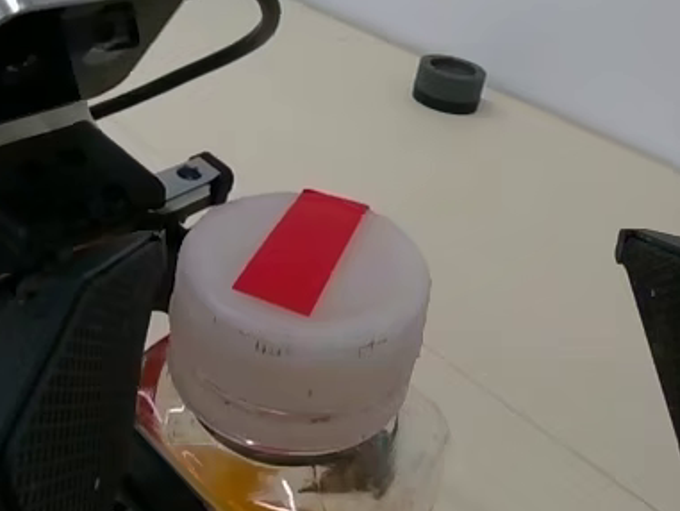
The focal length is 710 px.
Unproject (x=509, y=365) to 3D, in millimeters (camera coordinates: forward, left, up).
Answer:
(365, -86, -55)

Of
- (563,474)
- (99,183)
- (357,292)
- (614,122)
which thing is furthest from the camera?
(614,122)

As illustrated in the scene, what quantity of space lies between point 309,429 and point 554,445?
250 mm

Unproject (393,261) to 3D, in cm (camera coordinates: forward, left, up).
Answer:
(11.3, -0.8, -0.1)

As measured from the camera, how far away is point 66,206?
0.485 ft

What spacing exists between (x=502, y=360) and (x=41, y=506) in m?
0.323

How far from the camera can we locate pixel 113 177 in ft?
0.516

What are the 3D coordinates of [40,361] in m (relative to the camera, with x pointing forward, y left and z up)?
(0.066, 0.028, -0.010)

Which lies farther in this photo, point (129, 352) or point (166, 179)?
point (166, 179)

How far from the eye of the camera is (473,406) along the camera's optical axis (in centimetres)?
33.7

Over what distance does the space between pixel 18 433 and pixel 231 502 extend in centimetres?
6.2

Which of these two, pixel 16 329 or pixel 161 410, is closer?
pixel 16 329

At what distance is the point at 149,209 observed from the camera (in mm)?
160

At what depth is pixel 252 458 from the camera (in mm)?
112

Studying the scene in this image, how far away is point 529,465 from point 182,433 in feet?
0.762

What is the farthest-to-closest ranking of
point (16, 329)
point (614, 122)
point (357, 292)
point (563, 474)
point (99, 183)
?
point (614, 122) > point (563, 474) > point (99, 183) > point (357, 292) > point (16, 329)

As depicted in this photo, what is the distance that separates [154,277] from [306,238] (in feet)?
0.092

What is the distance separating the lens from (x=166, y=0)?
13.0 centimetres

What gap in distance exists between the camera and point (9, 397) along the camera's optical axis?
0.062 m

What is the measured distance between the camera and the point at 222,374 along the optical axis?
103 millimetres

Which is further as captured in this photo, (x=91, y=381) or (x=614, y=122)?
(x=614, y=122)

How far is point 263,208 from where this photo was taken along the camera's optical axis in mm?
121

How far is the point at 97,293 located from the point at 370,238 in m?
0.051
